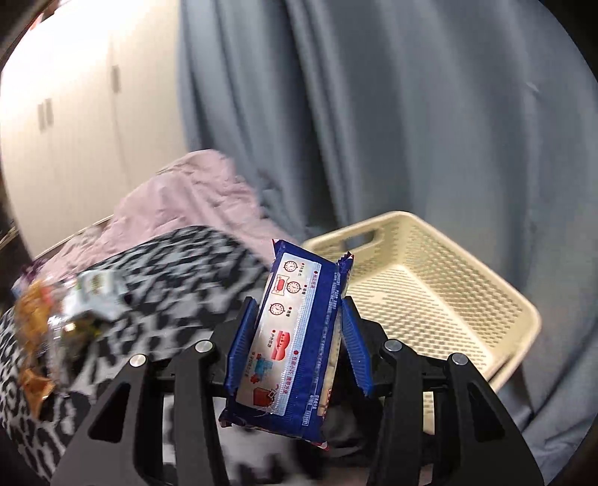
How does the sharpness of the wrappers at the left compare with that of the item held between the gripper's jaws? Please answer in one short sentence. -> The wrappers at the left are blurred, whereas the held item is noticeably sharper.
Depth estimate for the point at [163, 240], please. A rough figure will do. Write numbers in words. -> Thirty-three centimetres.
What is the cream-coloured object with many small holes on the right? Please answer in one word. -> Basket
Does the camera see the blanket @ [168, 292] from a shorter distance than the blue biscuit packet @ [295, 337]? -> No.
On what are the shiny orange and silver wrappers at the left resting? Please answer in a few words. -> On the black-and-grey patterned fabric
